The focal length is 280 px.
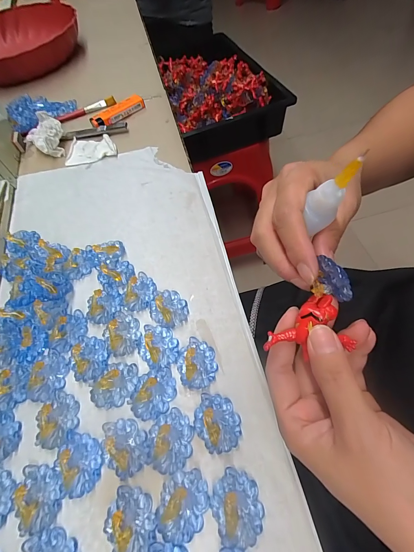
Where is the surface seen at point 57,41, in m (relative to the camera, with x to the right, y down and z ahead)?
(-0.257, -0.403, 0.489)

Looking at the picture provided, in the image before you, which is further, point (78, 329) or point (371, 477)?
point (78, 329)

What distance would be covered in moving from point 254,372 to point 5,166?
37.9 cm

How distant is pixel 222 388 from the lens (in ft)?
0.69

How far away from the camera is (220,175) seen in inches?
30.02

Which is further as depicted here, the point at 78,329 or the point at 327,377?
the point at 78,329

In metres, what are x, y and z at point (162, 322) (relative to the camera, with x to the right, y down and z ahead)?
(-0.037, 0.039, 0.239)

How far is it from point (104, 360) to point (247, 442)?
0.12m

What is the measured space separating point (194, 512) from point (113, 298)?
0.555ft

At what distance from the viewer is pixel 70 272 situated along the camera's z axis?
0.27 m

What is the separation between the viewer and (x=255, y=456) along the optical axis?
0.616 ft

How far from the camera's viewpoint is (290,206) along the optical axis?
166 mm

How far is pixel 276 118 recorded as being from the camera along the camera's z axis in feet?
2.17

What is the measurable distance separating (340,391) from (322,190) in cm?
10.6

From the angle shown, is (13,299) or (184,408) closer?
(184,408)

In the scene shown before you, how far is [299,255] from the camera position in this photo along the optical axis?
16.2 centimetres

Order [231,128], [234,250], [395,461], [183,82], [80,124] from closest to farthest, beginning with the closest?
[395,461]
[80,124]
[231,128]
[183,82]
[234,250]

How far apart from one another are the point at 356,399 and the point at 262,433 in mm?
84

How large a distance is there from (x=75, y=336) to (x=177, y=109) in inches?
25.81

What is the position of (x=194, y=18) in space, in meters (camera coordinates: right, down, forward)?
(-0.037, -0.790, 0.872)

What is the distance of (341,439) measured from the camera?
0.14 m

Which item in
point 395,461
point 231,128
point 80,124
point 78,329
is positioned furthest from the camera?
point 231,128

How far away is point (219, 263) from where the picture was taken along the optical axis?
27.0 centimetres
